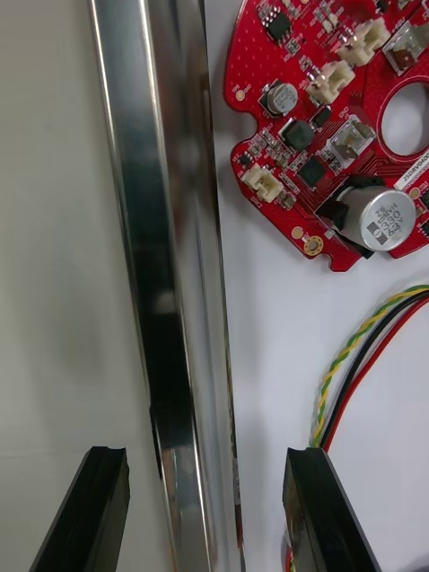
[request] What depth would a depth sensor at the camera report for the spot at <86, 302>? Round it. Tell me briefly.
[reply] Close to 11 centimeters.
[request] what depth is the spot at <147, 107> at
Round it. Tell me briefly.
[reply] Roughly 7 centimeters from the viewpoint.
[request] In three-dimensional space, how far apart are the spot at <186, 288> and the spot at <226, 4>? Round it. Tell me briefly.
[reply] Straight line: 7 centimeters.
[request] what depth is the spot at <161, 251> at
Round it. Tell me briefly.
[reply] Estimated at 8 centimeters.
